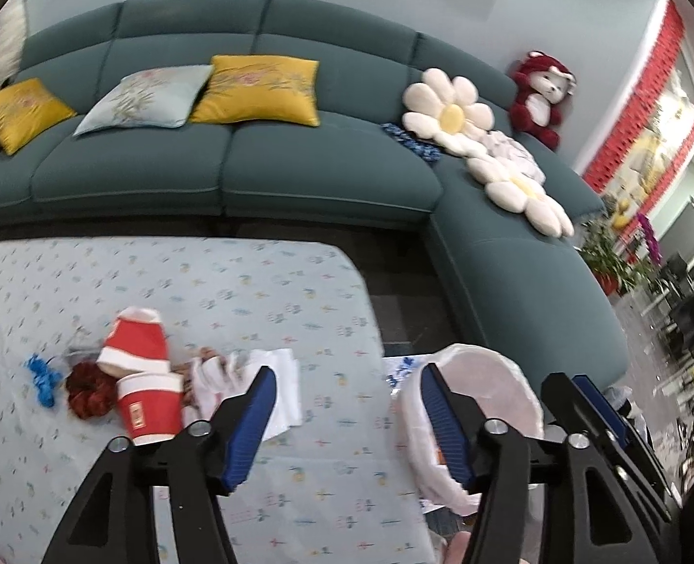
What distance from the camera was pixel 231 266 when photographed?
0.427 m

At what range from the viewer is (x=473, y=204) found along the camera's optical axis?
2.906 feet

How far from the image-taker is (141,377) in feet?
0.816

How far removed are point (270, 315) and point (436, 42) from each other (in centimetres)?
150.5

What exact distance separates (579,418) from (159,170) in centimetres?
91.2

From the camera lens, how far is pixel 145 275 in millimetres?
370

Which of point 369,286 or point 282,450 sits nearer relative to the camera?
point 282,450

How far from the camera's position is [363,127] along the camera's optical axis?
1.029m

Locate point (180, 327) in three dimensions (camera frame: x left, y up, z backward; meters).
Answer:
(0.216, -0.057, -0.342)

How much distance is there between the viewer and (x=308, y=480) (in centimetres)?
27.1

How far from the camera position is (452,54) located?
1107mm

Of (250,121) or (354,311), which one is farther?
(250,121)

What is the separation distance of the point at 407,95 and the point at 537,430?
4.350ft

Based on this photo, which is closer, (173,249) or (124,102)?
(173,249)

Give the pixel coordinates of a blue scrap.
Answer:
(43, 378)

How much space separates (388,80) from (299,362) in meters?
1.289

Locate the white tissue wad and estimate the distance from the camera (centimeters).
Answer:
(287, 389), 32.9 centimeters

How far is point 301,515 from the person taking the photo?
242 mm

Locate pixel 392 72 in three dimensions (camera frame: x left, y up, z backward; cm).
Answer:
(-20.7, 96.6, -111.5)

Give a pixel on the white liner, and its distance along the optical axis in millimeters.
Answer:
(496, 388), 448 millimeters

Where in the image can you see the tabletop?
[259, 286]
